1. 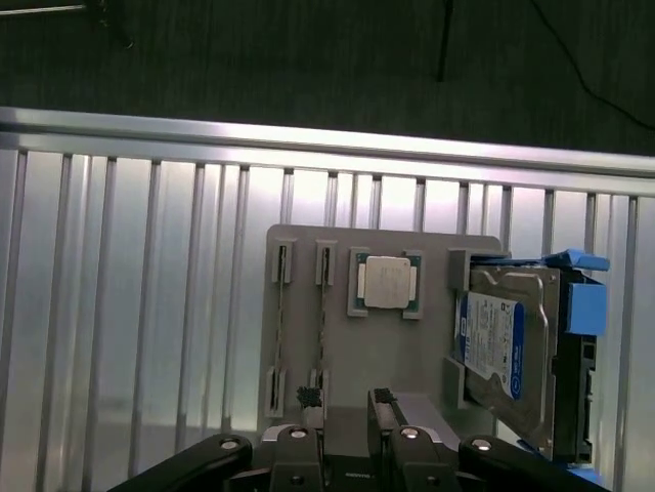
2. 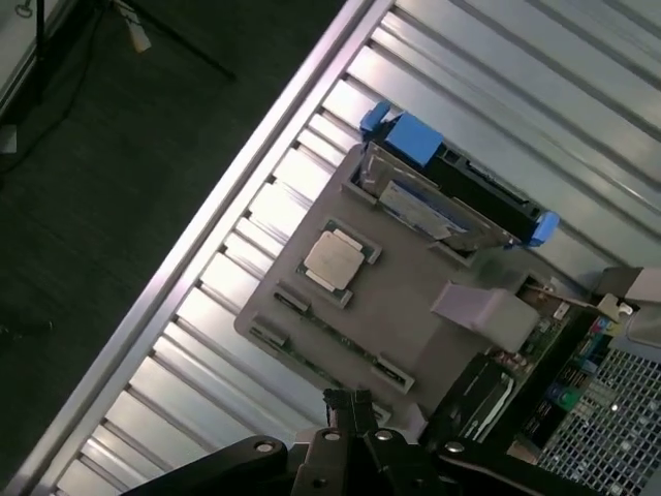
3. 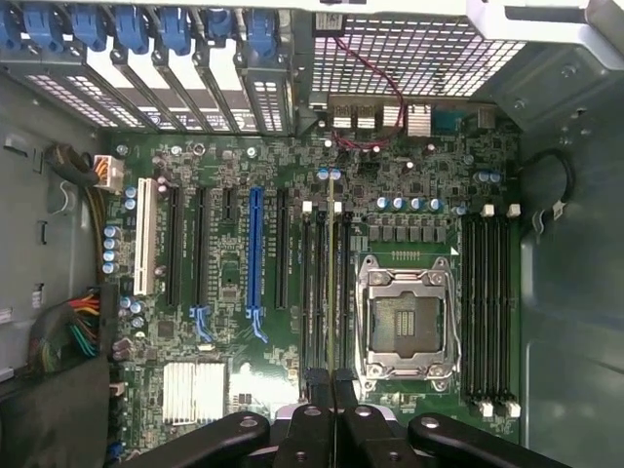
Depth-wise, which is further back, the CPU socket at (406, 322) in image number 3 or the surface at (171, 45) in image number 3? CPU socket at (406, 322) in image number 3
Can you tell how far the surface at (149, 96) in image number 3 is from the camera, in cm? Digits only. 22.9
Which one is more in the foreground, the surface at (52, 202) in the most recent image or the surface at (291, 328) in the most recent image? surface at (52, 202) in the most recent image
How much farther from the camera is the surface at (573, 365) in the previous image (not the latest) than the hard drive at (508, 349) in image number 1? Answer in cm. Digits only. 8.7
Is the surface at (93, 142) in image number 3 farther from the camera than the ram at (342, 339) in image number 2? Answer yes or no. no
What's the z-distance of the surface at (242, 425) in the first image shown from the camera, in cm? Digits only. 35.4
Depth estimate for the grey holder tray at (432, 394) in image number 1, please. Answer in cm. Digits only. 35.3
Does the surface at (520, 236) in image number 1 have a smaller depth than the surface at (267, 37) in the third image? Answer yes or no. no
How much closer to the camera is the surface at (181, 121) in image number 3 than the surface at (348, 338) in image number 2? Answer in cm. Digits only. 9.6
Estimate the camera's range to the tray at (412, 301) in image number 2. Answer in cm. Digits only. 36.8
